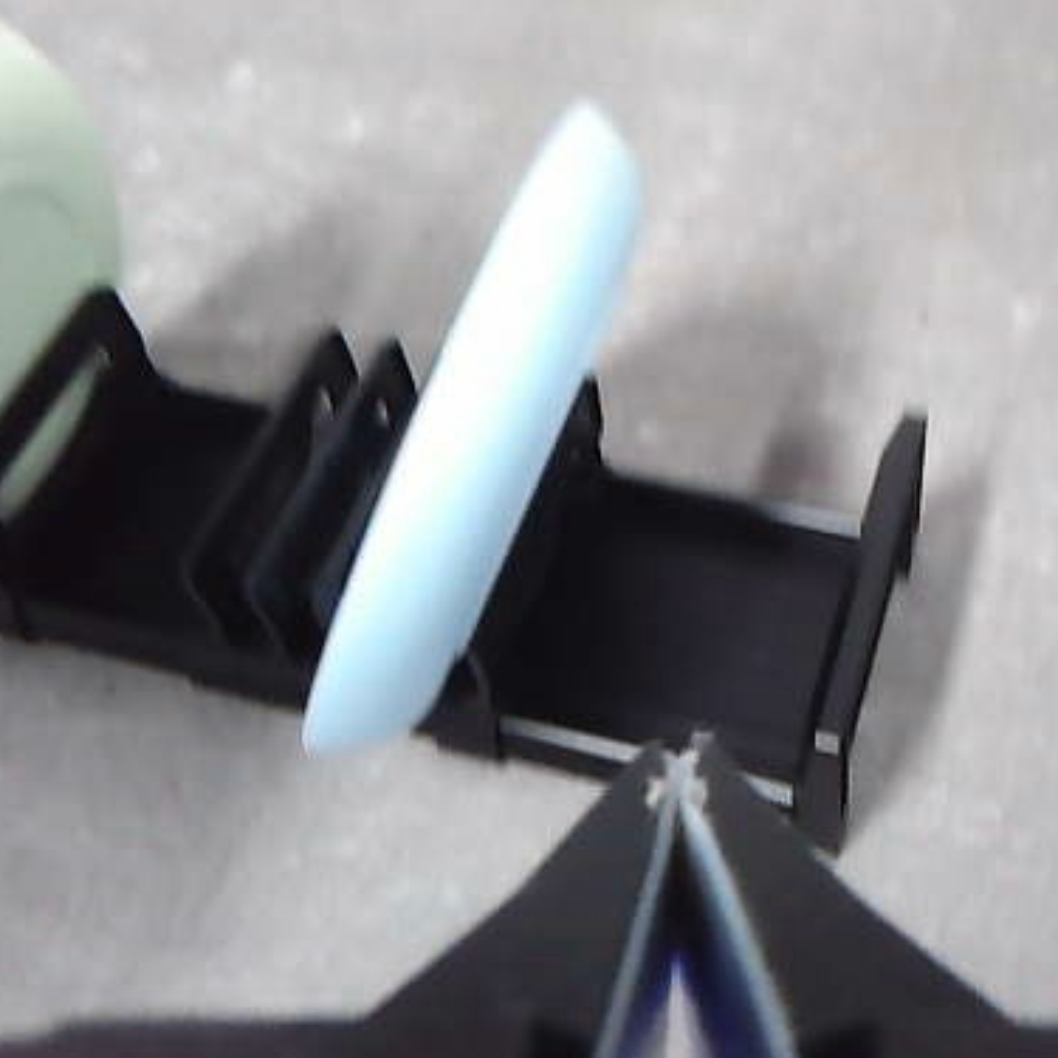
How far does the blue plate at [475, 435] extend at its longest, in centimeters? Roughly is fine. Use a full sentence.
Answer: At full length, the blue plate at [475, 435] measures close to 17 cm.
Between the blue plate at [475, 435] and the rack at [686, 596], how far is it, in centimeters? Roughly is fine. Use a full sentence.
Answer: The segment joining the rack at [686, 596] and the blue plate at [475, 435] has a length of 18 cm.
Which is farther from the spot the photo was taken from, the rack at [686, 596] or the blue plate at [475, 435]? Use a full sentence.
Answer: Of the rack at [686, 596] and the blue plate at [475, 435], the camera is farther from the rack.
